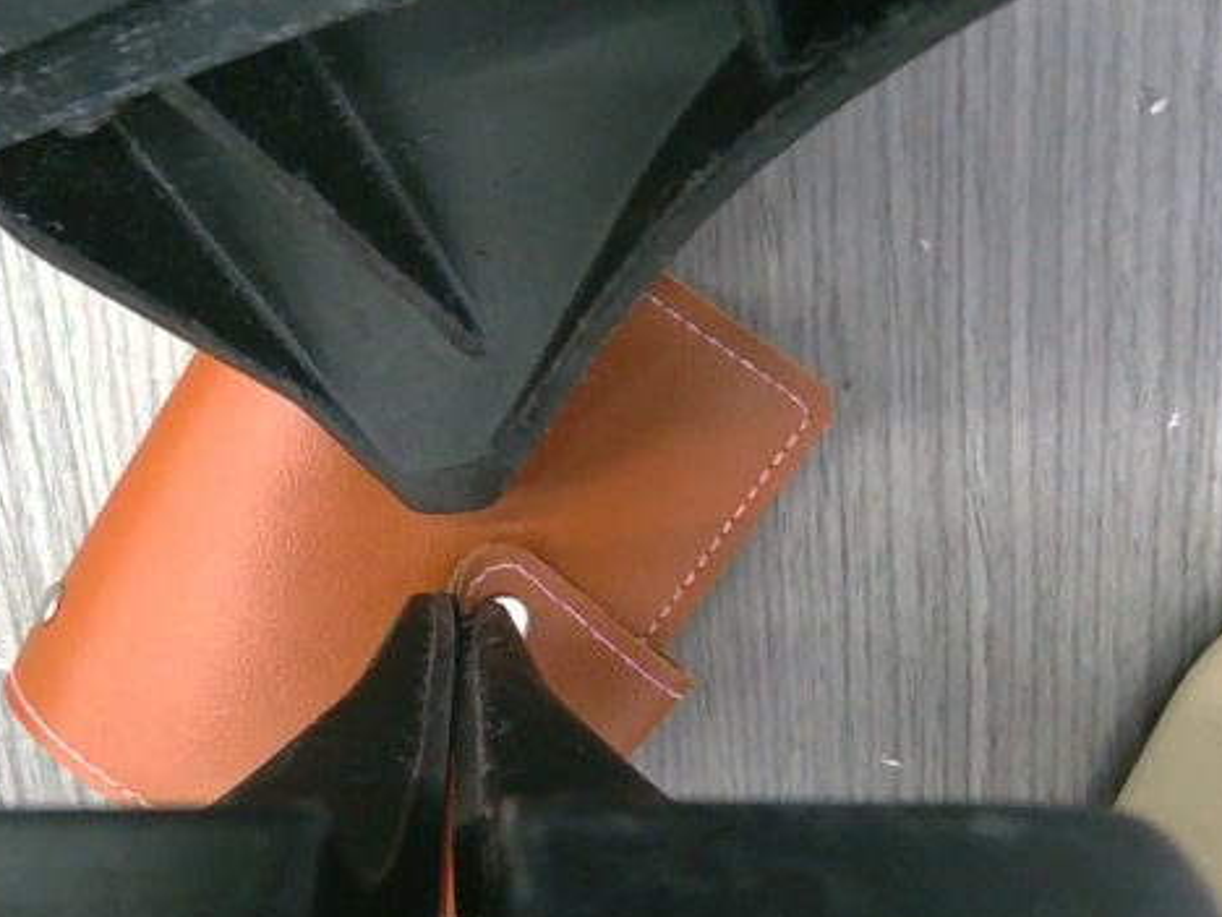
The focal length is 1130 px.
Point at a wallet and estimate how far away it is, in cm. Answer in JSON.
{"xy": [251, 563], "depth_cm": 15.3}
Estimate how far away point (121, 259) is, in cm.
10.0
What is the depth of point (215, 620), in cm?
15.4
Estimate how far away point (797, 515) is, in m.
0.168
